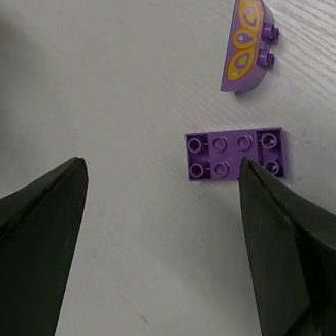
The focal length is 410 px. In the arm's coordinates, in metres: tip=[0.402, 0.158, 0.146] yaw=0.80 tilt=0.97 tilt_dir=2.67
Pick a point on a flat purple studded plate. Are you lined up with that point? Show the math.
Flat purple studded plate: pixel (232, 154)
Where the gripper would land if lowered straight down: (239, 153)
Gap right in the image ≈ -0.005 m
Gap up in the image ≈ -0.001 m
Image right, in the arm's axes = (cos(yaw), sin(yaw)) = (cos(0.80), sin(0.80)) = (0.697, 0.717)
Image up, in the arm's axes = (-sin(yaw), cos(yaw)) = (-0.717, 0.697)
Move = gap right · image right + gap up · image up = -0.005 · (0.697, 0.717) + (-0.001) · (-0.717, 0.697) = (-0.003, -0.004) m
Goal = tip + move = (0.402, 0.158) + (-0.003, -0.004) = (0.399, 0.154) m
Length of the move = √((-0.003)² + (-0.004)²) = 0.005 m
Lined up (within 0.02 m)? 0.005 < 0.02, so yes
